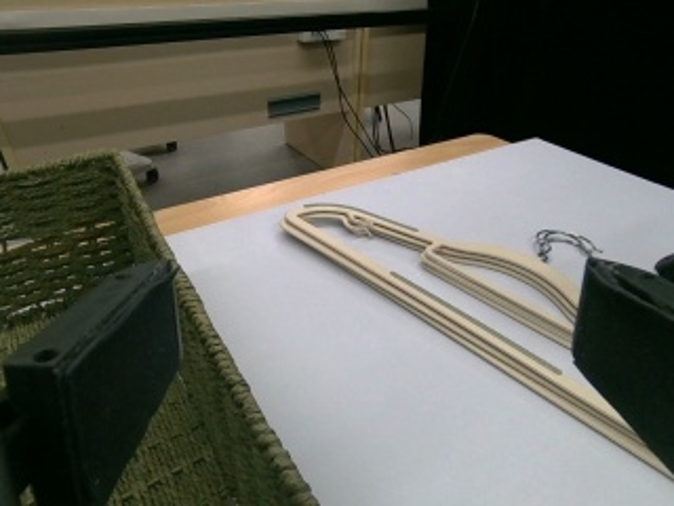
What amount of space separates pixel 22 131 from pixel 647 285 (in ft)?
4.930

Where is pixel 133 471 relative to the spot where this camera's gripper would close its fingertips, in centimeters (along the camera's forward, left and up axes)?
(13.6, 12.1, -11.4)

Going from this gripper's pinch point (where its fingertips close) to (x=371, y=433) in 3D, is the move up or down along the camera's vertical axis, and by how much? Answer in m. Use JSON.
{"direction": "down", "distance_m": 0.102}

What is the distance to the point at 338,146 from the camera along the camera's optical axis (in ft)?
6.368

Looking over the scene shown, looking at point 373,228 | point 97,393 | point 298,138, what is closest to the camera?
point 97,393

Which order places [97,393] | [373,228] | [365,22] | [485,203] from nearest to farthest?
[97,393]
[373,228]
[485,203]
[365,22]

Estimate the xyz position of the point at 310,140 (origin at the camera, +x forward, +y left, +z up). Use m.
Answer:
(2.108, 0.122, 0.520)

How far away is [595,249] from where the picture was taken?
0.461 meters

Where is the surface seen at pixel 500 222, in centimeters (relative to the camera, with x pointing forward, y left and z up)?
(50.0, -17.7, 3.3)

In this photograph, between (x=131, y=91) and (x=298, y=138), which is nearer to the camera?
(x=131, y=91)

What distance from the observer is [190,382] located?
0.259 metres

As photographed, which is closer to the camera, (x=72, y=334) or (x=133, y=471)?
(x=72, y=334)

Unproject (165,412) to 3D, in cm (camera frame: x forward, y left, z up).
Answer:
(28.1, 10.7, -9.9)

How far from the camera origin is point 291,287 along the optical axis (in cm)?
39.3

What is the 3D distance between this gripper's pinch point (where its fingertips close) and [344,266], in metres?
0.301

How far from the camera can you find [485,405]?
0.978 feet

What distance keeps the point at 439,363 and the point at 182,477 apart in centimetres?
18.2

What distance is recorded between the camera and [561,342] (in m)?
0.348

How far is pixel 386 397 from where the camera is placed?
30.0 centimetres

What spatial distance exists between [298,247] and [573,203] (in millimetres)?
337

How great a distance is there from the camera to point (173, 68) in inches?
53.51

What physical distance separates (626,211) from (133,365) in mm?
589

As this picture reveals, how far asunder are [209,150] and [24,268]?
198.8 cm

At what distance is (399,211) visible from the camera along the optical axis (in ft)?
1.674

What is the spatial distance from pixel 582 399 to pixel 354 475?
16.0 centimetres

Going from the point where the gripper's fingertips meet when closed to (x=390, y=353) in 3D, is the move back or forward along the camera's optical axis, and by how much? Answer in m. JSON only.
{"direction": "forward", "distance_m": 0.220}

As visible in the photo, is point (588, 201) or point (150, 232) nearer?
point (150, 232)
